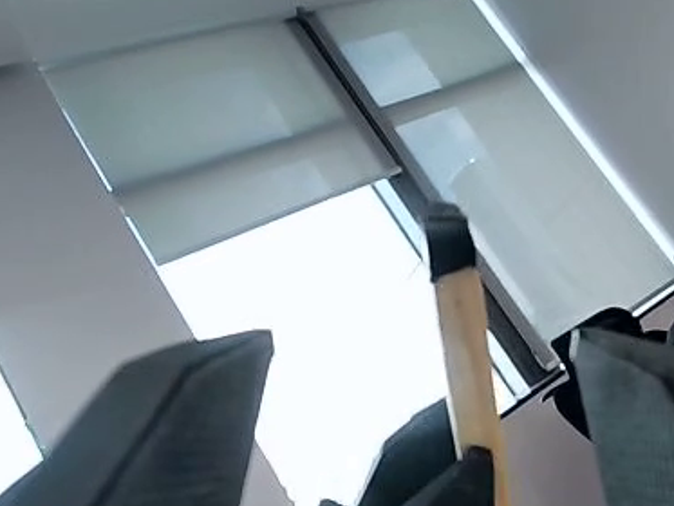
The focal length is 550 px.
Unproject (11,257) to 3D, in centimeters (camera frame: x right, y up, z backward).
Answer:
(-91.5, -2.4, -171.4)

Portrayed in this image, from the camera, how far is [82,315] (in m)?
1.681

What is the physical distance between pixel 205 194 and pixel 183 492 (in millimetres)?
2101

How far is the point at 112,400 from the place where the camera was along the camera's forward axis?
72 mm

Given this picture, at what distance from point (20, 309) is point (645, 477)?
183.9 cm

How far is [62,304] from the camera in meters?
1.682

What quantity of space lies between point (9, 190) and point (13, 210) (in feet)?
0.213

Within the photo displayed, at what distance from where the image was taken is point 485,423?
11.6 centimetres

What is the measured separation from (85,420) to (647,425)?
0.073 m

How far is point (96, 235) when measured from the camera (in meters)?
1.789

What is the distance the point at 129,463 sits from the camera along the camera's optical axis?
2.45 inches

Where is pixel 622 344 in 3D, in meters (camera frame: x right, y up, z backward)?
(0.045, -0.014, -0.080)

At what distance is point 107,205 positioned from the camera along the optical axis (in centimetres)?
183.5

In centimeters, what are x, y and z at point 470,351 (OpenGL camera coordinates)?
(2.9, -2.1, -11.5)

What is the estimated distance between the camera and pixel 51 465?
6.3cm

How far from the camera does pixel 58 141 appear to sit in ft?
6.205

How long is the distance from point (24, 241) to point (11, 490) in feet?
6.188
